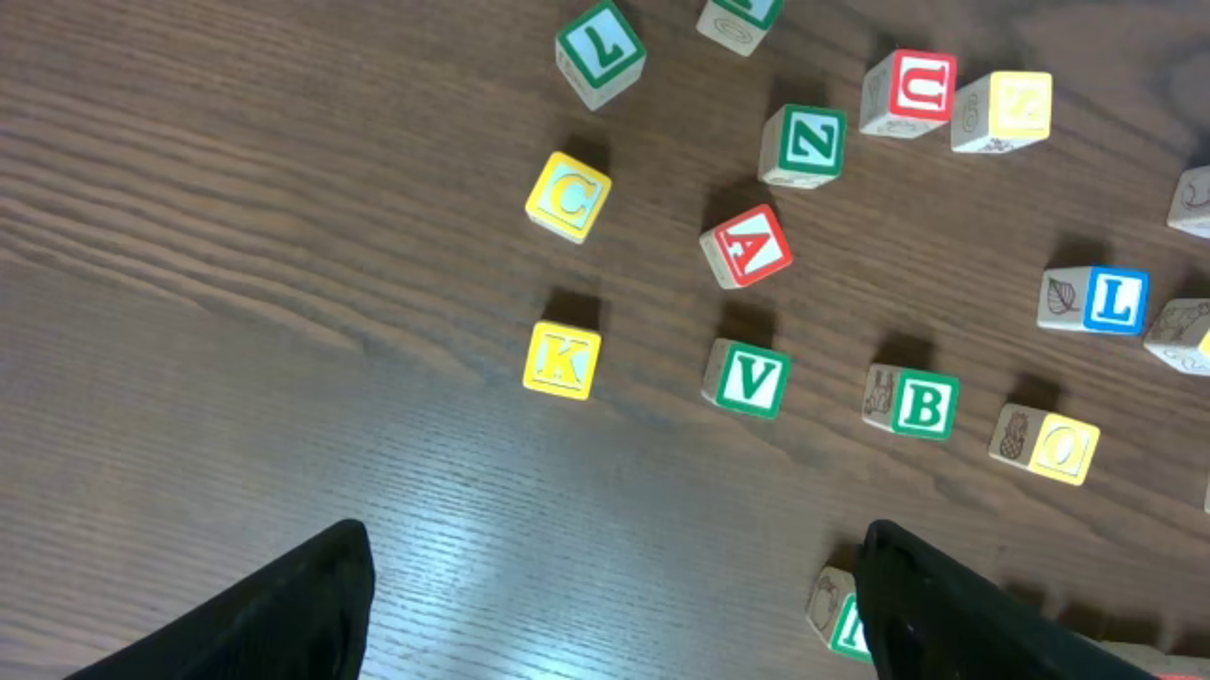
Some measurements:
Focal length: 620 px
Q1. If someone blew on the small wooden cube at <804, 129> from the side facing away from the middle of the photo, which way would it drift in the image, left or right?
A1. left

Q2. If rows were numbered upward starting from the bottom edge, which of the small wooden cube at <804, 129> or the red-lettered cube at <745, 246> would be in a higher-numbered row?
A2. the small wooden cube

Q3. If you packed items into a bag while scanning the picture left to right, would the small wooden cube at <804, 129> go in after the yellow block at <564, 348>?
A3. yes

